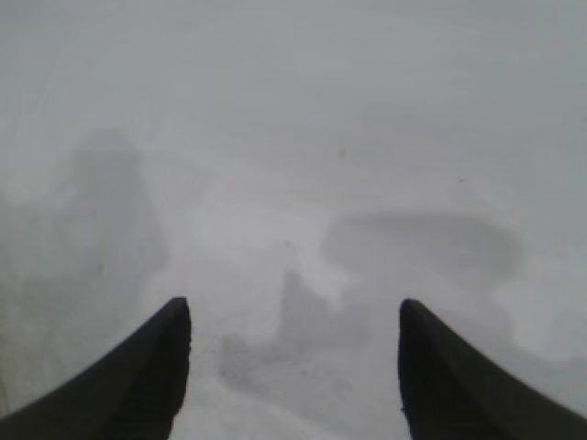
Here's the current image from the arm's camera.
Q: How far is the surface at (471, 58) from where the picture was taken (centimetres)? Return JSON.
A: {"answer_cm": 21.3}
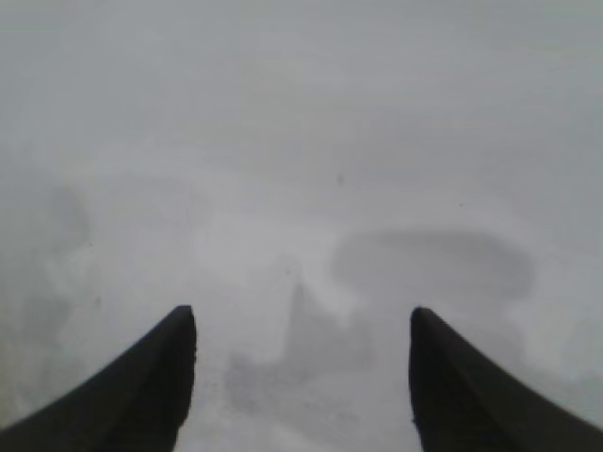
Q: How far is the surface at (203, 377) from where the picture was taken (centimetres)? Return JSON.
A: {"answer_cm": 22.3}
